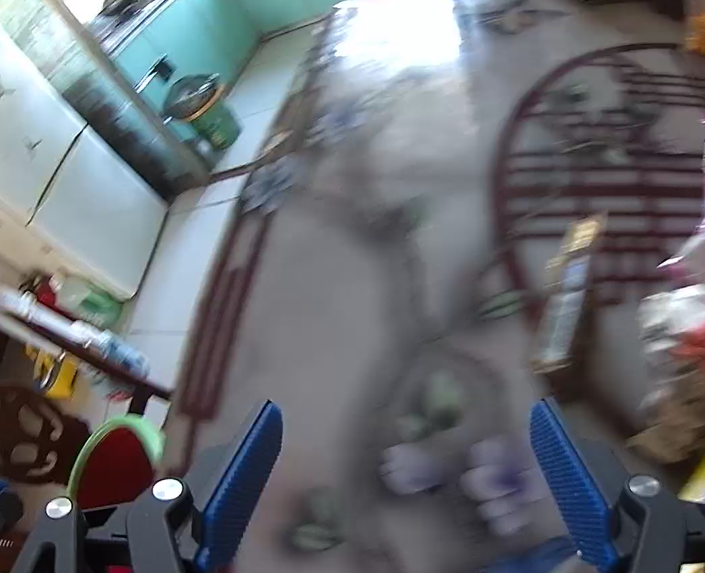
Compute the depth of pixel (x=165, y=305) in camera coordinates. I need it in m.
=> About 1.53 m
Depth estimate for pixel (x=574, y=362), please. I need it in m.
=> About 0.20 m
Which one is deeper in the image, pixel (x=116, y=472) or pixel (x=155, y=80)?
=> Pixel (x=155, y=80)
Tell me the distance between the camera and pixel (x=435, y=112). I need it in m.
=> About 0.33 m
Depth to pixel (x=382, y=499), please. I need it in m.
=> About 0.21 m
